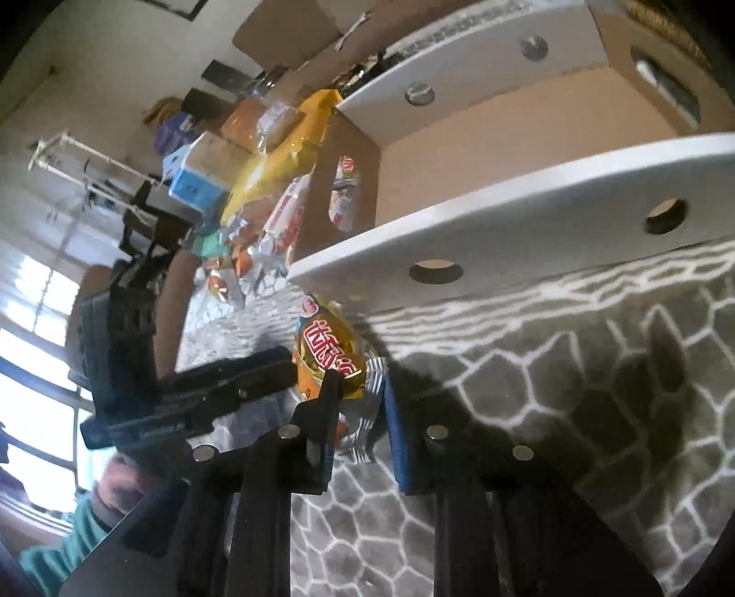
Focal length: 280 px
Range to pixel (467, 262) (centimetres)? about 11.3 centimetres
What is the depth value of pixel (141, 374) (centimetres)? about 15.2 centimetres
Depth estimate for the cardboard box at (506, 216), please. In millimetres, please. about 82 millimetres
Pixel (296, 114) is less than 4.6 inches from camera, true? no
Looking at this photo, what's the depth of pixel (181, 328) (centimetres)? about 91.9 centimetres
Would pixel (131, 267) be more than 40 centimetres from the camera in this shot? yes
